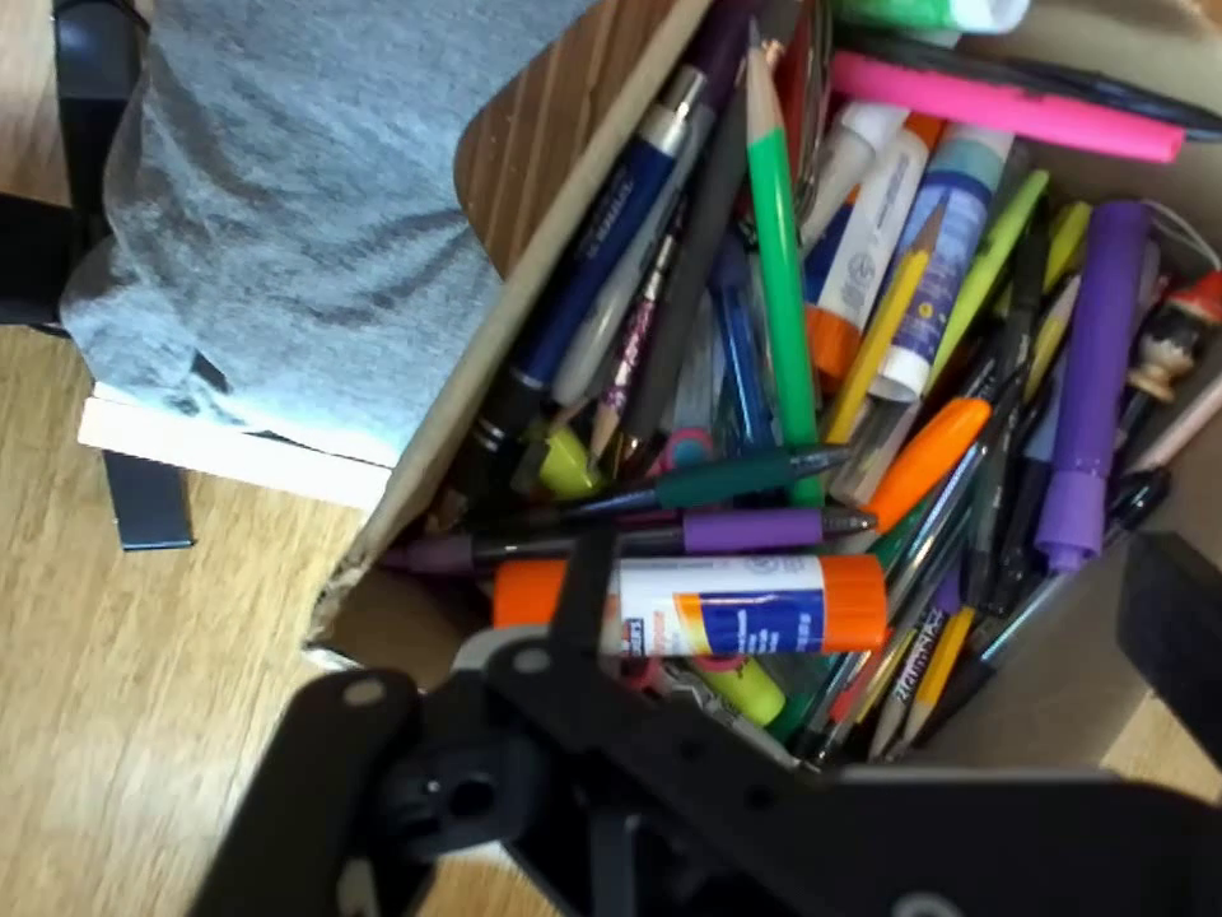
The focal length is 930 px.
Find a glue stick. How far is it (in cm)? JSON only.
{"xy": [731, 604], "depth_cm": 24.8}
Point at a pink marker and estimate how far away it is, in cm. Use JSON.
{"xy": [1011, 107], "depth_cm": 23.1}
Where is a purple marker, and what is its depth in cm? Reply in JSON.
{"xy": [1100, 371], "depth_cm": 28.4}
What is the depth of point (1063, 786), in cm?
9.5
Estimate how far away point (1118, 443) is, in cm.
29.7
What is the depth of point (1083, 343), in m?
0.29
